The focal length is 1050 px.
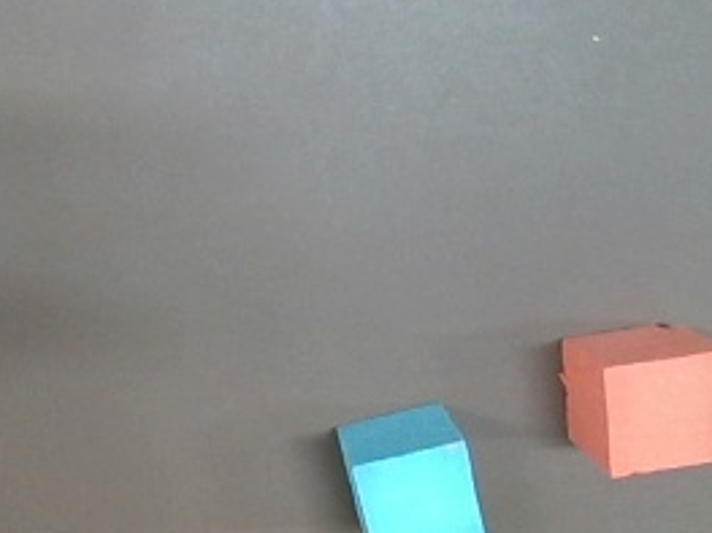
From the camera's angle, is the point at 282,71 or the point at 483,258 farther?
the point at 483,258

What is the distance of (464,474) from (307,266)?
0.440 feet

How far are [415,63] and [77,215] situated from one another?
192mm

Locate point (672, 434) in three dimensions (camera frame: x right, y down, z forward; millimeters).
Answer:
(155, 84, 545)

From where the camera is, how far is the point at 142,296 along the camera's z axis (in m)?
0.550

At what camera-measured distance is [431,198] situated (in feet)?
1.853

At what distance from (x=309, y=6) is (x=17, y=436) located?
0.910ft

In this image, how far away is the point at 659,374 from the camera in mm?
539

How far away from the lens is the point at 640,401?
54.0 centimetres

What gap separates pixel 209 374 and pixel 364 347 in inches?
3.35

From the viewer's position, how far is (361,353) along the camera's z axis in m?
0.576

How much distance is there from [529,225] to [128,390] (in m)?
0.232

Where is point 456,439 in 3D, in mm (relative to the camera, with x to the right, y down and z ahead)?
(49, 87, 534)

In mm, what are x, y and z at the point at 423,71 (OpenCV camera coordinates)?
(33, -100, 551)

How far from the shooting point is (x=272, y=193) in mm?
551

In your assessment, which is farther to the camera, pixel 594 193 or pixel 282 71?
pixel 594 193

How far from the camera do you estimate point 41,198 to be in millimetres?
532

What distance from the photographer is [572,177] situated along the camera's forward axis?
22.63 inches

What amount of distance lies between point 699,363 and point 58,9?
0.364 meters

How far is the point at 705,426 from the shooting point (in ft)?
1.797
